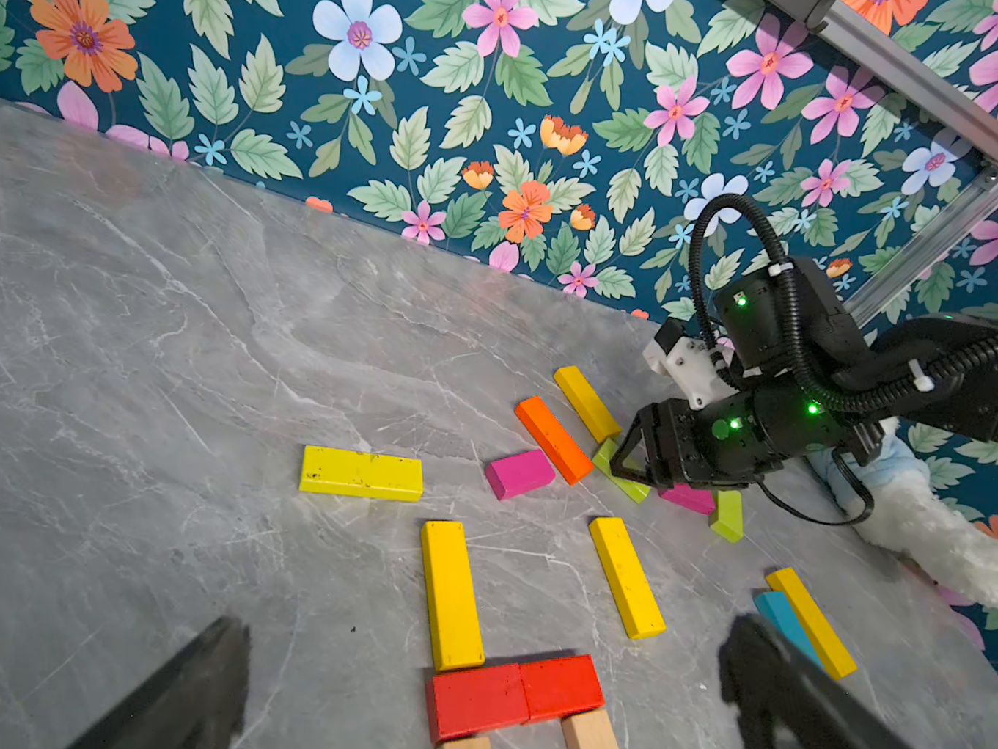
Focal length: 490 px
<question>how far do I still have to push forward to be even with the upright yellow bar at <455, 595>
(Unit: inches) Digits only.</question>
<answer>6.6</answer>
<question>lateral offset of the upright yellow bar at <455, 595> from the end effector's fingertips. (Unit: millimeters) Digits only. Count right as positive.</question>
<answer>-29</answer>
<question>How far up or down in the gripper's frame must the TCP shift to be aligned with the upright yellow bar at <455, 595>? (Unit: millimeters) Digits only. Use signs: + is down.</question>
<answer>195</answer>
